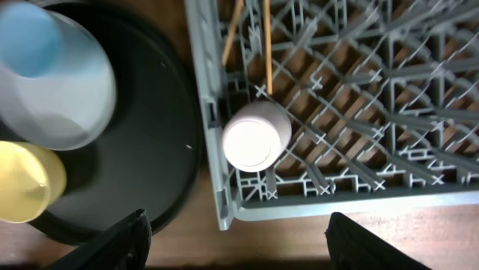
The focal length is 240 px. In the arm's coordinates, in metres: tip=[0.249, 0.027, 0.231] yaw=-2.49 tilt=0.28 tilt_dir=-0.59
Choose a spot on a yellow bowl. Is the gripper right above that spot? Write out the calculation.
Yellow bowl: pixel (22, 196)
Going straight down, the gripper lands at: (251, 146)
Offset right in the picture ~ -0.359 m
Offset up in the picture ~ -0.108 m
Picture right, in the arm's axes = (cos(yaw), sin(yaw)) = (cos(-2.49), sin(-2.49)) = (-0.795, -0.606)
Picture up, in the arm's axes = (-sin(yaw), cos(yaw)) = (0.606, -0.795)
Move = offset right * picture right + offset up * picture up = -0.359 * (-0.795, -0.606) + (-0.108) * (0.606, -0.795) = (0.220, 0.303) m
Target = tip + move = (0.249, 0.027) + (0.220, 0.303) = (0.469, 0.330) m
Distance to move = sqrt(0.220**2 + 0.303**2) = 0.374 m
Lined up (within 0.02 m)? 0.374 >= 0.02, so no
